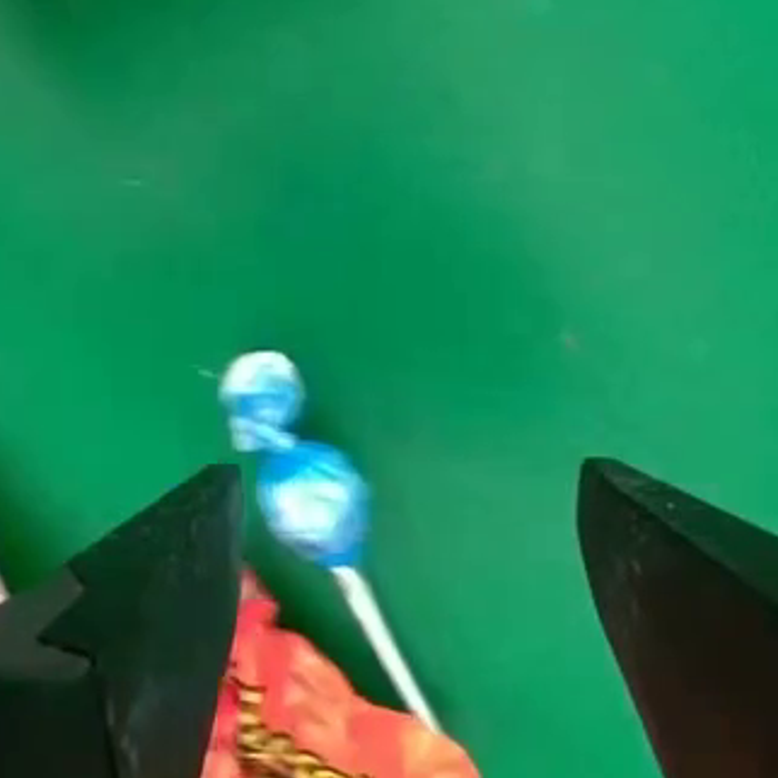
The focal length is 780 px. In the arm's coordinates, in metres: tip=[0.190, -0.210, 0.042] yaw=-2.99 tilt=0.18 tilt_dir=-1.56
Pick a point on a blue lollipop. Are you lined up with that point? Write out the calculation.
Blue lollipop: at (305, 503)
Going straight down, the gripper lands at: (378, 422)
Offset right in the picture ≈ -0.014 m
Offset up in the picture ≈ -0.012 m
Picture right, in the arm's axes = (cos(yaw), sin(yaw)) = (cos(-2.99), sin(-2.99)) = (-0.989, -0.151)
Picture up, in the arm's axes = (-sin(yaw), cos(yaw)) = (0.151, -0.989)
Move = offset right × picture right + offset up × picture up = -0.014 × (-0.989, -0.151) + (-0.012) × (0.151, -0.989) = (0.012, 0.014) m
Target = tip + move = (0.190, -0.210) + (0.012, 0.014) = (0.202, -0.196) m
Length of the move = √(0.012² + 0.014²) = 0.018 m
Lined up (within 0.02 m)? 0.018 < 0.02, so yes
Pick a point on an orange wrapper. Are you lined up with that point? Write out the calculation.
Orange wrapper: at (310, 728)
Going straight down, the gripper lands at: (378, 422)
Offset right in the picture ≈ -0.013 m
Offset up in the picture ≈ -0.058 m
Picture right, in the arm's axes = (cos(yaw), sin(yaw)) = (cos(-2.99), sin(-2.99)) = (-0.989, -0.151)
Picture up, in the arm's axes = (-sin(yaw), cos(yaw)) = (0.151, -0.989)
Move = offset right × picture right + offset up × picture up = -0.013 × (-0.989, -0.151) + (-0.058) × (0.151, -0.989) = (0.004, 0.059) m
Target = tip + move = (0.190, -0.210) + (0.004, 0.059) = (0.194, -0.151) m
Length of the move = √(0.004² + 0.059²) = 0.059 m
Lined up (within 0.02 m)? 0.059 ≥ 0.02, so no
